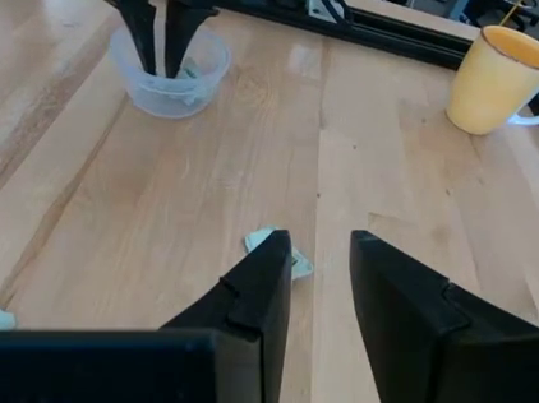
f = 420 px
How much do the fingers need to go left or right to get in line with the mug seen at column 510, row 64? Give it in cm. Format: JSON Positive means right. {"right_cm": 21.9}
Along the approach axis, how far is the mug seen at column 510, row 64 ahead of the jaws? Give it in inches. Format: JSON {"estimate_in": 12.8}
